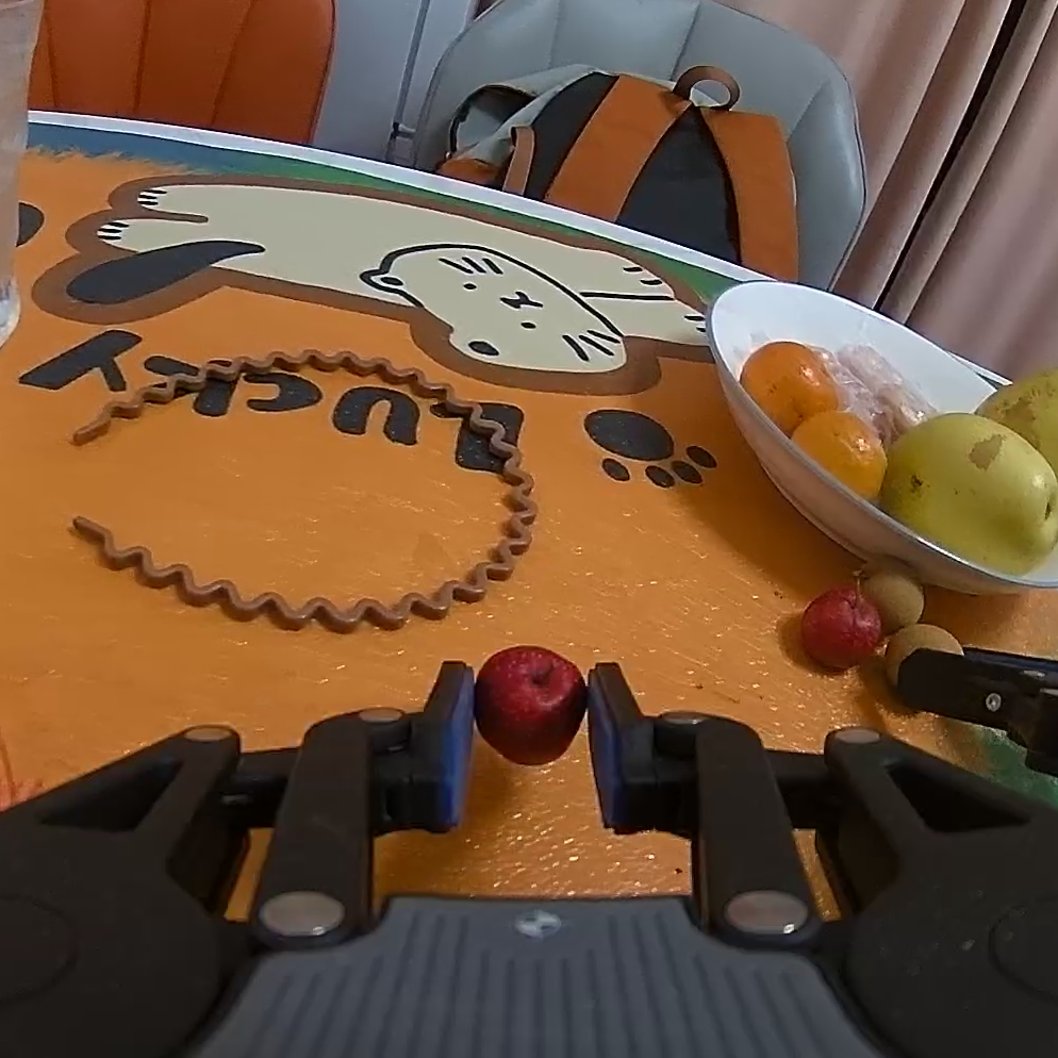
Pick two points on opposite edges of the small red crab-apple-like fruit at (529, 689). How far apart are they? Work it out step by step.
True size ≈ 2.3 cm
Opposite edges: (526, 767), (532, 646)
Size in pixels = √((532 - 526)² + (767 - 646)²) = 121 px
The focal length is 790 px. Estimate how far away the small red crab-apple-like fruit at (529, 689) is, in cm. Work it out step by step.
Depth = focal length · true size / size in pixels = 790 · 2.3 / 121 = 15.0 cm
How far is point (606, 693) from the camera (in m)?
0.128
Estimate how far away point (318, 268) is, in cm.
34.0
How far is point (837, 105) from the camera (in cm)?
75.0
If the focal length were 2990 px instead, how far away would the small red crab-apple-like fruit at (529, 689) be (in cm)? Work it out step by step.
Depth = focal length · true size / size in pixels = 2990 · 2.3 / 121 = 56.8 cm
